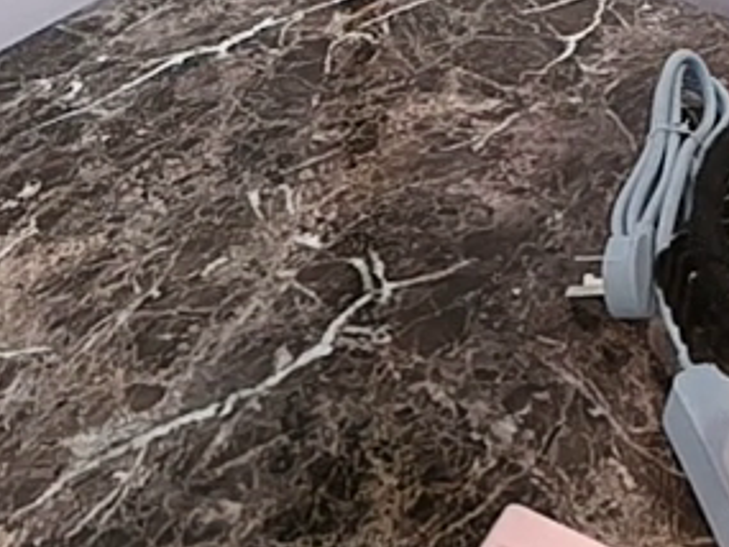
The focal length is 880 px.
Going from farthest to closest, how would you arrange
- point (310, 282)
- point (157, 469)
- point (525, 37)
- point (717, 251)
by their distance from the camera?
1. point (525, 37)
2. point (310, 282)
3. point (157, 469)
4. point (717, 251)

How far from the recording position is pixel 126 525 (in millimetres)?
305

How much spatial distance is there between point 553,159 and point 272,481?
0.245m

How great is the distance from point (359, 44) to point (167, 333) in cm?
26.8

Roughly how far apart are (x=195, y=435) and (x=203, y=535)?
0.046 meters

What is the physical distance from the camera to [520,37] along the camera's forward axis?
56.9 cm

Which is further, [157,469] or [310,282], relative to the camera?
[310,282]

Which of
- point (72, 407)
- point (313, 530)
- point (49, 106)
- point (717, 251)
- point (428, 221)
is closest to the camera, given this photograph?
point (717, 251)

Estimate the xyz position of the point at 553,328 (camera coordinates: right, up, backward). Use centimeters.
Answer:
(8.2, -2.3, -37.5)

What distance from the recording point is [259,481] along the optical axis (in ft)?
1.051

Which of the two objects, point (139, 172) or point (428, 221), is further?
point (139, 172)

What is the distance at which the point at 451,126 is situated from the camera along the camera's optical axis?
1.606 ft

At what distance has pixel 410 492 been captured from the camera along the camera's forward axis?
1.038ft

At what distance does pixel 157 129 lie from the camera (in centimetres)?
49.6

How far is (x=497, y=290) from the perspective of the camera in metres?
0.394

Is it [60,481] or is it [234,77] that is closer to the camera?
[60,481]

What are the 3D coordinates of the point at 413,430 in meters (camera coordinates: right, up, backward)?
(0.019, -0.061, -0.336)

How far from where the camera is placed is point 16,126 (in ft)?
1.669

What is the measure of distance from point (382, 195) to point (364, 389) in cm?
12.6

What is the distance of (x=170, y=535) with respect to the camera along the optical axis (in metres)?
0.303

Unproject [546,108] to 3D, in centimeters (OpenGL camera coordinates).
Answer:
(10.6, 9.8, -50.4)

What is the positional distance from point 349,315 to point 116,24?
0.345m

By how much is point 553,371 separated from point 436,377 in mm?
49
